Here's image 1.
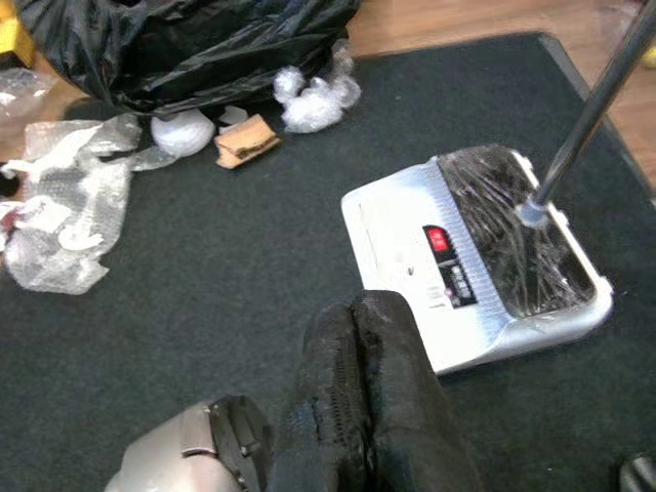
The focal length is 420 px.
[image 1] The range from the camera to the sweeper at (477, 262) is 44.2 cm.
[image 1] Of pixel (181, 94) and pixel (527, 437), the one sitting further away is pixel (181, 94).
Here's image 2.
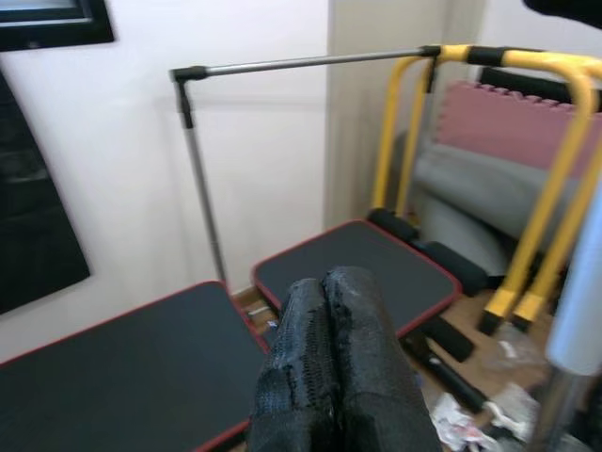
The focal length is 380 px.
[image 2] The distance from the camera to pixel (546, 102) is 121.5 cm.
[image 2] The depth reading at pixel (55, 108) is 70.3 cm.
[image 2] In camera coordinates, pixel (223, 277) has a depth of 93.3 cm.
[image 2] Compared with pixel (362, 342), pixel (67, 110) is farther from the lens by 64.6 cm.
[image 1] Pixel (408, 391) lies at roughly 6.2 cm from the camera.
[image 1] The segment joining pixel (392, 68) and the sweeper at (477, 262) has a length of 43.0 cm.
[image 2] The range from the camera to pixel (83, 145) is 76.1 cm.
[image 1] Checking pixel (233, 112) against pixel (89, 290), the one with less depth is pixel (89, 290).
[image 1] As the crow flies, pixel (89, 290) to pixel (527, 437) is 55.6 cm.
